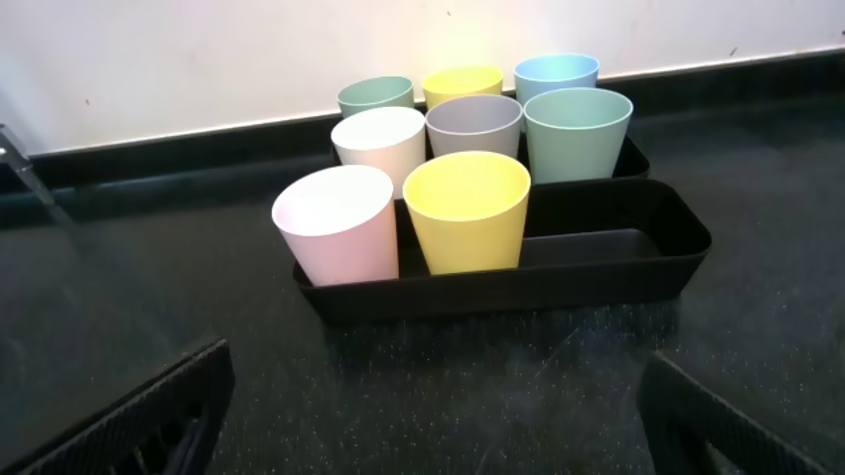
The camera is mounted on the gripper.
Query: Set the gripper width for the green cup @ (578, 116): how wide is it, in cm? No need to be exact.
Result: 7
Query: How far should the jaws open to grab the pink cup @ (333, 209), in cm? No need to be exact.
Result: 7
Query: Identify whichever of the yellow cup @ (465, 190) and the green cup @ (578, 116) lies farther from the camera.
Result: green cup
